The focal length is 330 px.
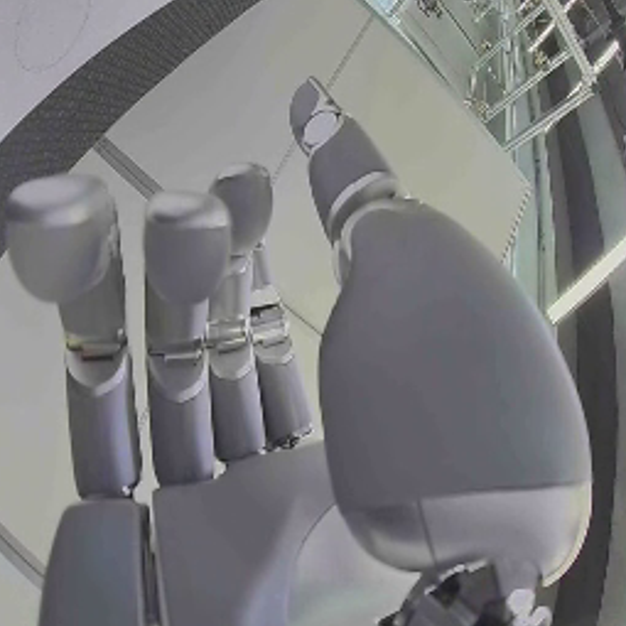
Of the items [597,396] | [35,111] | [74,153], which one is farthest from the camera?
[597,396]

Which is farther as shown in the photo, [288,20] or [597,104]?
[597,104]

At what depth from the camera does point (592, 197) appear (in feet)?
6.532

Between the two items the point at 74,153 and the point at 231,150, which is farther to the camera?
the point at 231,150

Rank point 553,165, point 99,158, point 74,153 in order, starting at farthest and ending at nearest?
1. point 553,165
2. point 99,158
3. point 74,153

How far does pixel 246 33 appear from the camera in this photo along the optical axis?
0.946 metres

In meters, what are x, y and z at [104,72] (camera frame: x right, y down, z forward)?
(-0.180, -0.156, 0.216)

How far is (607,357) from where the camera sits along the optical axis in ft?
5.577

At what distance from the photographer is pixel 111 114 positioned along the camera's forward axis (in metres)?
0.271

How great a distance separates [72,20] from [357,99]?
1077mm

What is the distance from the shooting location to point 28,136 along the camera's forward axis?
0.176 metres

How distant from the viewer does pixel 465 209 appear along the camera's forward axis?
1.161 metres

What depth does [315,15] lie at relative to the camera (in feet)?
3.172

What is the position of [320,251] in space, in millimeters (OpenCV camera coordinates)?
(23, -155, 1041)

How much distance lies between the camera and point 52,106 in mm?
183

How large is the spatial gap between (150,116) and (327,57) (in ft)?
2.059

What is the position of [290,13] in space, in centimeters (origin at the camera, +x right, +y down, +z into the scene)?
(-8.4, -82.9, 95.5)

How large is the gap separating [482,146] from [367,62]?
1.697ft

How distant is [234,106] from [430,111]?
708 millimetres

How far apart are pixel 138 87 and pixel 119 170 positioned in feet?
2.597

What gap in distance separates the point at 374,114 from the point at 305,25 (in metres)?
0.356

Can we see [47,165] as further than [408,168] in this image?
No

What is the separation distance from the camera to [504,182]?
114.6 centimetres
